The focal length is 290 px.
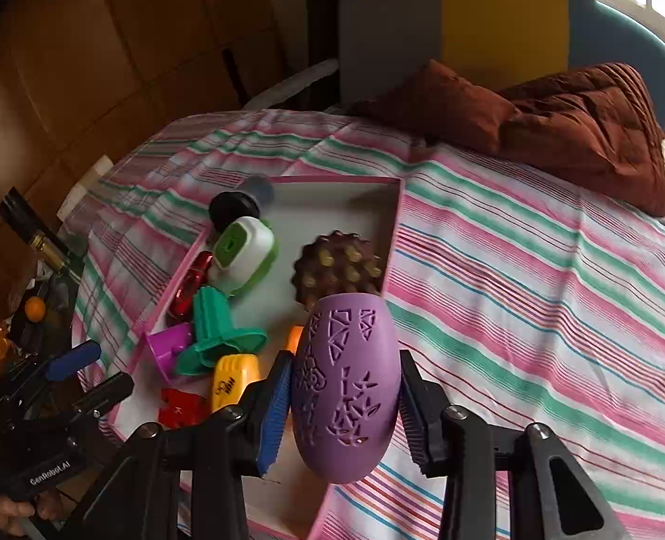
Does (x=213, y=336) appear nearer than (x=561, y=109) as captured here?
Yes

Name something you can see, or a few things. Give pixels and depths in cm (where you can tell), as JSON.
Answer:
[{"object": "pink tray", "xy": [387, 244]}, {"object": "purple egg", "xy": [346, 389], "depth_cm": 9.1}]

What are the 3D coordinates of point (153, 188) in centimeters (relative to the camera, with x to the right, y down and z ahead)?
(-34.1, -15.7, 45.7)

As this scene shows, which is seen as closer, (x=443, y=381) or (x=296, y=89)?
(x=443, y=381)

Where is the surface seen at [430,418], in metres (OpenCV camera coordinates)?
(0.029, 0.045, 0.075)

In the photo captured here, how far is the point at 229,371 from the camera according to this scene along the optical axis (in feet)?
0.566

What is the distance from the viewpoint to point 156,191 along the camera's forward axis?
445 millimetres

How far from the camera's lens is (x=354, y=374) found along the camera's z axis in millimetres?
93

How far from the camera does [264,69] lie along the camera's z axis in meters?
1.105

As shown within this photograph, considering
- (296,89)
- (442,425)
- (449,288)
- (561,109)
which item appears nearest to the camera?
(442,425)

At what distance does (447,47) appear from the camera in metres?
0.612

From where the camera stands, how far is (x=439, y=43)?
0.616m

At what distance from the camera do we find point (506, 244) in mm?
234

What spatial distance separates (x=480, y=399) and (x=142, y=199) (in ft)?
1.915

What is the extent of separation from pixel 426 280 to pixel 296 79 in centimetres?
82.2

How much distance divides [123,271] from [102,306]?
0.059 meters

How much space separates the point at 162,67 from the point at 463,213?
1.137 m

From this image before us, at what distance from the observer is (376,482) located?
141 millimetres
